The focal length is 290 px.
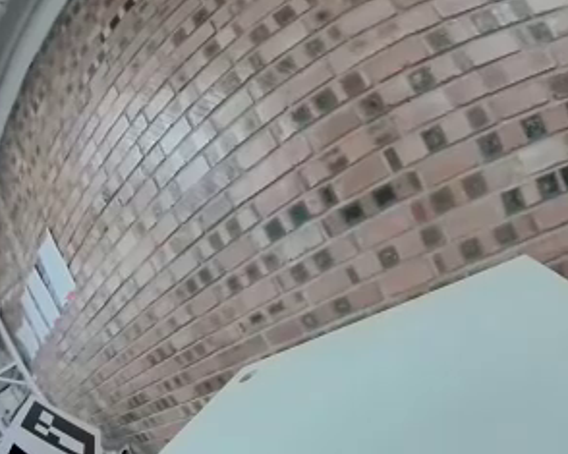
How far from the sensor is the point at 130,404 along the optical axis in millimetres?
1139

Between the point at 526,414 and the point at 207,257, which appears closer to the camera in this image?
the point at 526,414

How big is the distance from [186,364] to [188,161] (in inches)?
25.06

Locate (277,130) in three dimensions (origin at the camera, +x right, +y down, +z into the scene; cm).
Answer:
(-1.8, -21.8, 69.2)

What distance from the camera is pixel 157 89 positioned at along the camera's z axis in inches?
33.09

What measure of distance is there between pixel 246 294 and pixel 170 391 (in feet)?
1.913

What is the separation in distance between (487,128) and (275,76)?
1.514ft

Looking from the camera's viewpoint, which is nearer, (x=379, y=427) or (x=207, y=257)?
(x=379, y=427)

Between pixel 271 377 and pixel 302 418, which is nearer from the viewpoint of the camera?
pixel 302 418

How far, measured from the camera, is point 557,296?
0.882 ft

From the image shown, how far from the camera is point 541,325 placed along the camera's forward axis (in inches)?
9.32

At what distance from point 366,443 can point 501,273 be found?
0.411m

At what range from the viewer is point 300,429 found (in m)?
0.322

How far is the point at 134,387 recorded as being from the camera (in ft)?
3.584

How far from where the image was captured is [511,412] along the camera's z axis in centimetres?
15.6

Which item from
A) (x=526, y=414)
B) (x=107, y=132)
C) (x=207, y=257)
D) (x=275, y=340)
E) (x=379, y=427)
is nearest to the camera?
(x=526, y=414)

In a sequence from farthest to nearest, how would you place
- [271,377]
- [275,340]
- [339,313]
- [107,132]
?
[107,132], [275,340], [339,313], [271,377]

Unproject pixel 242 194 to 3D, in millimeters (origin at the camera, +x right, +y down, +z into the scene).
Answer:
(-100, -80, 746)

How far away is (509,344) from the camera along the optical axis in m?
0.242

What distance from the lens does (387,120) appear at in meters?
0.587

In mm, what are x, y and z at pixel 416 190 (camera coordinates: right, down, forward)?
(262, -85, 570)

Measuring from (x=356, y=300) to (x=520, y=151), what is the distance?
47.1 centimetres

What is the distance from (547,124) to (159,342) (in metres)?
1.235
